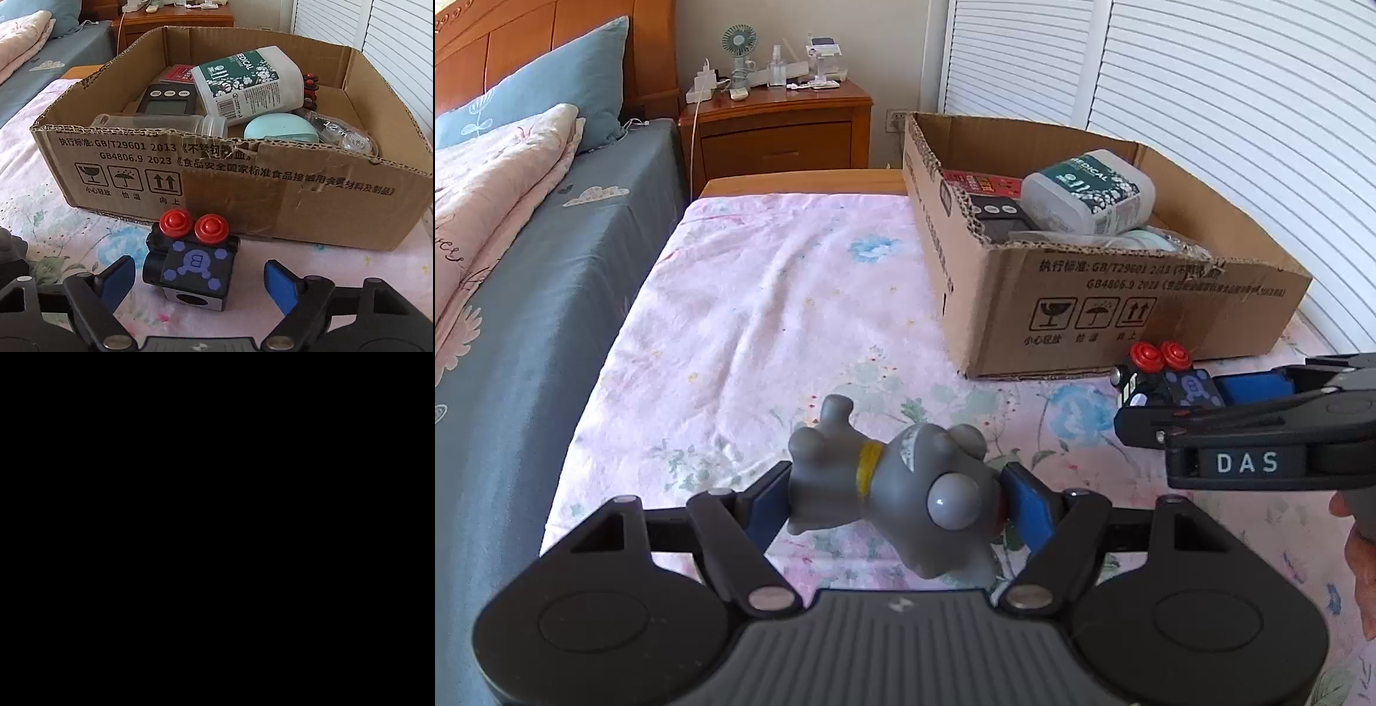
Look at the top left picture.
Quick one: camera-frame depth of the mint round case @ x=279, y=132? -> Somewhere near 0.202 metres.
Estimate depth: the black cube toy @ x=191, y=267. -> Looks like 0.136 metres.
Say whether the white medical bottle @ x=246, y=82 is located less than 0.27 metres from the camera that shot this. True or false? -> True.
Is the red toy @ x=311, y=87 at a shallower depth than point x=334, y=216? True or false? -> False.
